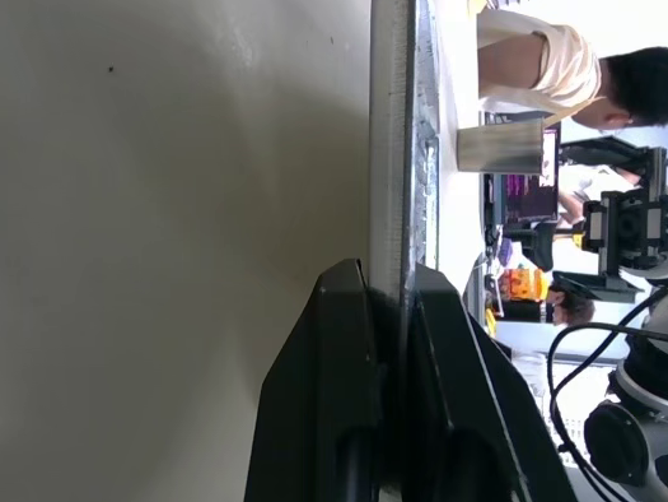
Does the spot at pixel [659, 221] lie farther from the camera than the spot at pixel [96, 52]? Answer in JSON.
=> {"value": true}
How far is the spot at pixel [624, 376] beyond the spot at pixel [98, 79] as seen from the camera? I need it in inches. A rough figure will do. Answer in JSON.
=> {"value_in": 14}
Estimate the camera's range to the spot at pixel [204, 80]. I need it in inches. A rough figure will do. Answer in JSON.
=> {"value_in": 4}
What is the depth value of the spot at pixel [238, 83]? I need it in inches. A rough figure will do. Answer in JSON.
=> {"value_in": 4}
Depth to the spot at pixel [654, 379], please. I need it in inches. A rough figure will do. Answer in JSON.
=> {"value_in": 16}
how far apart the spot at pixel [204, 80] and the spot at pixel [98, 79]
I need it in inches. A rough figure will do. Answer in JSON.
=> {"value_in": 1}
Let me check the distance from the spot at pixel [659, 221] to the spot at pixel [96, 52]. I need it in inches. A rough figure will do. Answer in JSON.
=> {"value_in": 14}
